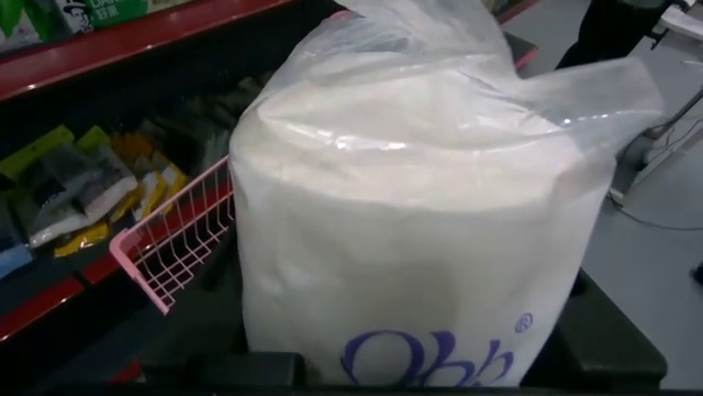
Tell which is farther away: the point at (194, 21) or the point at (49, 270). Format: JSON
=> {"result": "point at (49, 270)"}
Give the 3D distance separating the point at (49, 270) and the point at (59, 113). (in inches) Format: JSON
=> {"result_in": 13.6}
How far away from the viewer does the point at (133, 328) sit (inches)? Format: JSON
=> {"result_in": 40.6}
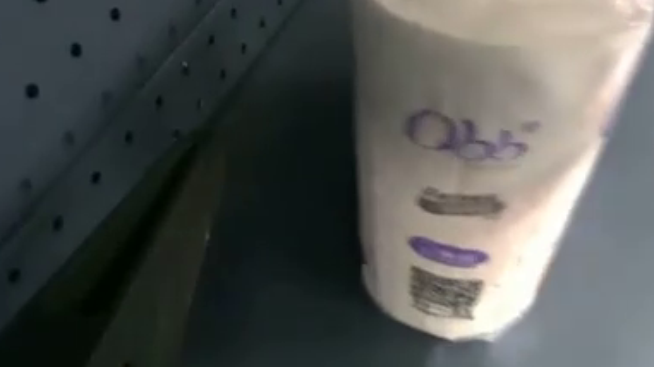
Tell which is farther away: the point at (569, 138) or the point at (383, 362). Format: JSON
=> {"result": "point at (383, 362)"}
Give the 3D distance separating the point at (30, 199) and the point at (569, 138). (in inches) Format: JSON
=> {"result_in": 8.8}
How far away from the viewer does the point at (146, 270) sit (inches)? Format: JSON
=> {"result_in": 3.6}
